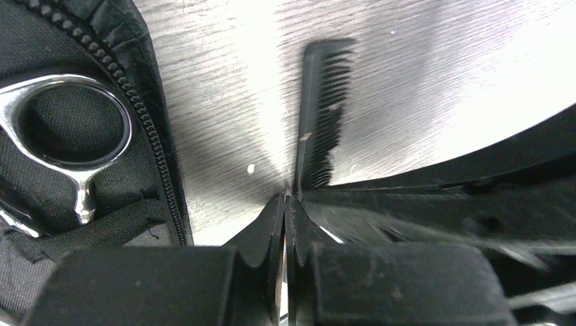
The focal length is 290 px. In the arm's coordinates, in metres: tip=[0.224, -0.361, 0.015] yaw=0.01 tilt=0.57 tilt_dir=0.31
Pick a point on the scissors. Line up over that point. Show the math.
Scissors: pixel (17, 93)
Where the gripper would land: (280, 197)
Offset right in the picture ~ -0.069 m
Offset up in the picture ~ 0.084 m
Picture right, in the arm's axes = (cos(yaw), sin(yaw)) = (cos(0.01), sin(0.01)) = (1.000, 0.010)
Picture up, in the arm's axes = (-sin(yaw), cos(yaw)) = (-0.010, 1.000)
Move = offset right * picture right + offset up * picture up = -0.069 * (1.000, 0.010) + 0.084 * (-0.010, 1.000) = (-0.070, 0.083) m
Goal = tip + move = (0.224, -0.361) + (-0.070, 0.083) = (0.154, -0.278) m
Length of the move = sqrt((-0.070)**2 + 0.083**2) = 0.109 m
Lined up to begin with (within 0.02 m)? 0.109 >= 0.02, so no
